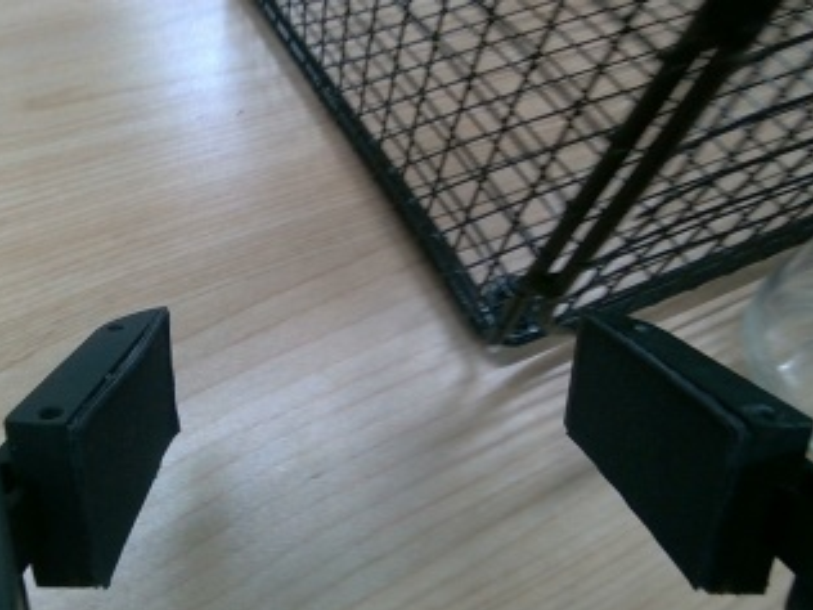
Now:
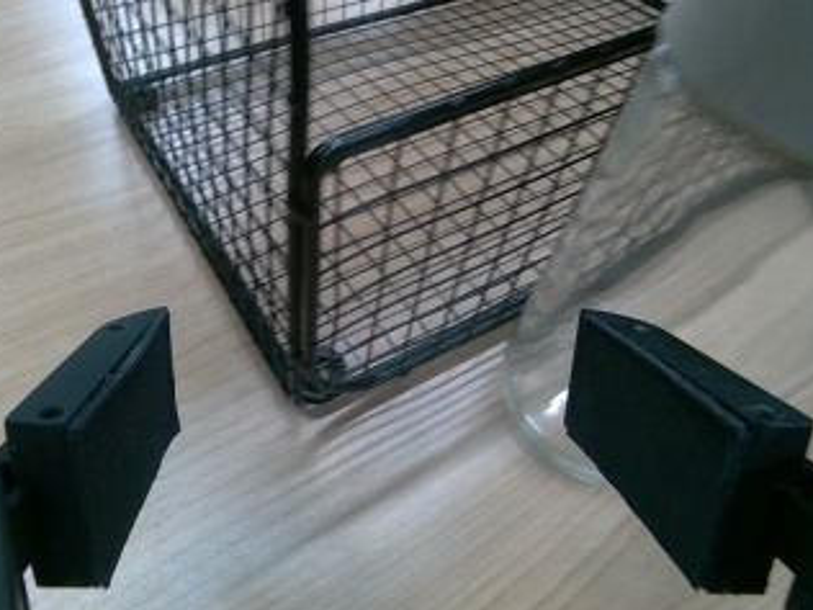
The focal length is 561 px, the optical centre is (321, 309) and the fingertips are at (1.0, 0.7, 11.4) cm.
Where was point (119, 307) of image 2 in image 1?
[247, 207]
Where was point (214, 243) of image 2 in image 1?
[367, 138]
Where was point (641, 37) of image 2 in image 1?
out of view
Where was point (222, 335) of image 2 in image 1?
[381, 250]
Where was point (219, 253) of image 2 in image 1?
[375, 150]
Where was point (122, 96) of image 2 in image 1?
out of view
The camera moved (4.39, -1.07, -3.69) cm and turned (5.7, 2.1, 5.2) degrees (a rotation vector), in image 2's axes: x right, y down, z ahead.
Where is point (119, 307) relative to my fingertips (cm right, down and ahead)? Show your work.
Same point in image 1: (247, 207)
Lens distortion: small
Without the rotation = (247, 207) rotated by (-5.7, -2.1, -5.2) degrees = (221, 271)
Disparity in x = 221 - 119 = 102 px
Pixels from centre = 221 - 321 = -100 px
Depth = (focal length * move right - pixels from centre * move ahead) / disparity = (561 * 4.39 - (-100) * (-3.69)) / 102 = (2462.79 - 369) / 102 = 2093.79 / 102 = 20.5 cm
Right of the camera = (x - centre x) * depth / focal length = (119 - 321) * 20.5 / 561 = -7.4 cm
Down from the camera = (y - centre y) * depth / focal length = (307 - 309) * 20.5 / 561 = -0.1 cm
Offset = (right, down, depth) - fingertips = (-7.4, -0.1, 20.5) - (1.0, 0.7, 11.4) = (-8.4, -0.8, 9.1) cm
Between the fingers? no
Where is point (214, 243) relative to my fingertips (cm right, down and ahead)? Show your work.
Same point in image 1: (367, 138)
Lens distortion: small
Without the rotation = (367, 138) rotated by (-5.7, -2.1, -5.2) degrees = (333, 195)
Disparity in x = 333 - 214 = 119 px
Pixels from centre = 333 - 321 = 12 px
Depth = (focal length * move right - pixels from centre * move ahead) / disparity = (561 * 4.39 - 12 * (-3.69)) / 119 = (2462.79 - (-44.28)) / 119 = 2507.07 / 119 = 21.1 cm
Right of the camera = (x - centre x) * depth / focal length = (214 - 321) * 21.1 / 561 = -4.0 cm
Down from the camera = (y - centre y) * depth / focal length = (243 - 309) * 21.1 / 561 = -2.5 cm
Offset = (right, down, depth) - fingertips = (-4.0, -2.5, 21.1) - (1.0, 0.7, 11.4) = (-5.0, -3.2, 9.7) cm
Between the fingers? no
